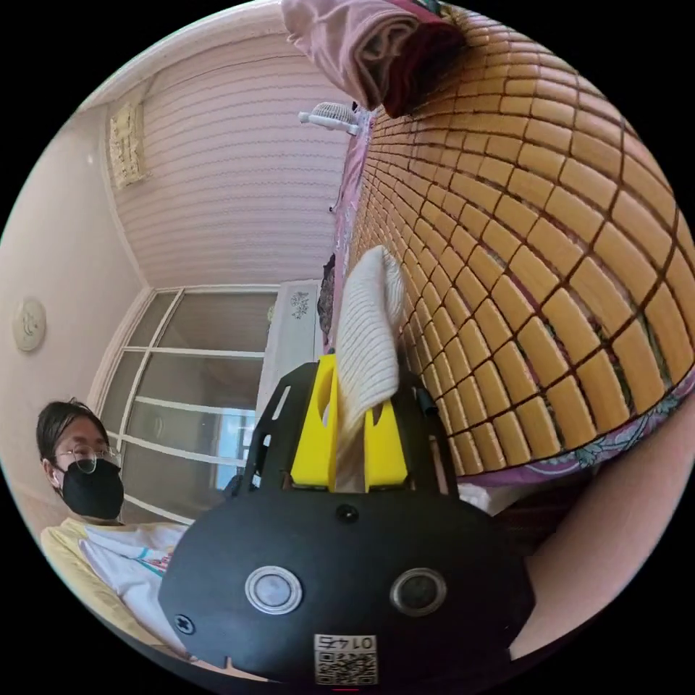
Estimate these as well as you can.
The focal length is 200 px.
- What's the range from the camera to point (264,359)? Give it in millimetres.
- Depth: 1551 mm.
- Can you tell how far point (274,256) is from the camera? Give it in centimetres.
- Point (274,256) sits about 179 cm away.
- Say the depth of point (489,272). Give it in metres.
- 0.12 m or so.
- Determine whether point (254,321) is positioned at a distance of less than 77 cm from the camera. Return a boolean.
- false
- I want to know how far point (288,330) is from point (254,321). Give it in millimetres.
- Somewhere around 442 mm.
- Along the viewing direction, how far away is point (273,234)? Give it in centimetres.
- About 159 cm.
